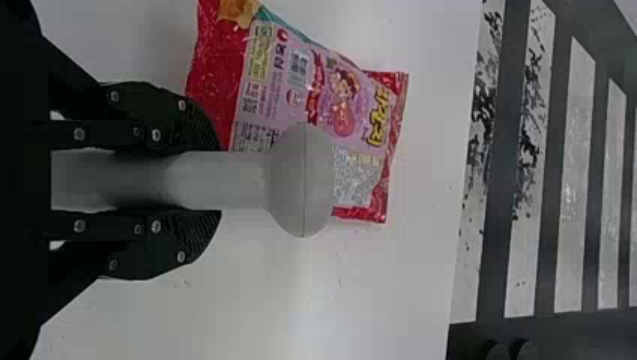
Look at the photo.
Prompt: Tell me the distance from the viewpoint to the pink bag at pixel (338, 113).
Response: 0.302 metres

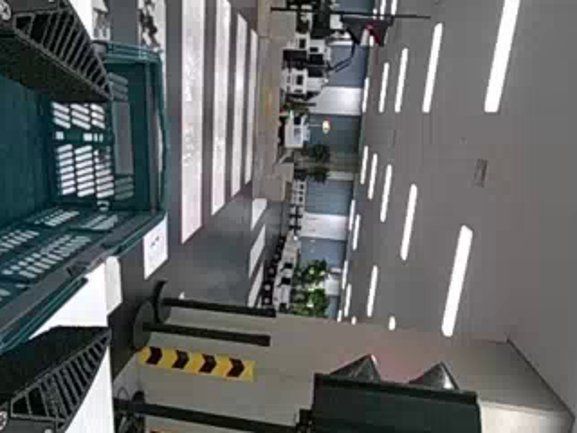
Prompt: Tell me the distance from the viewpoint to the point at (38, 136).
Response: 0.465 metres

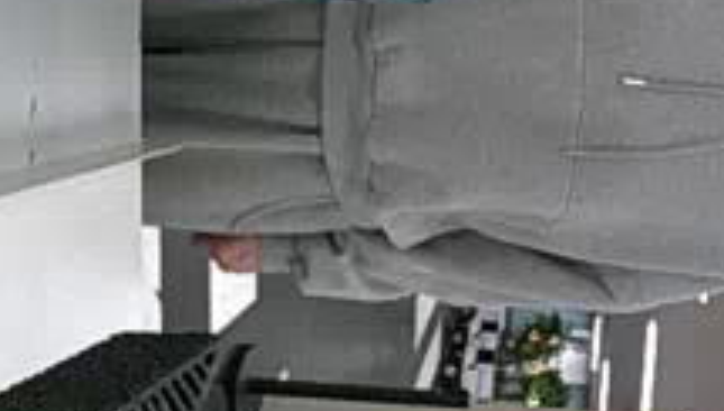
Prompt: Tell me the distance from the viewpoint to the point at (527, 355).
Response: 10.739 metres

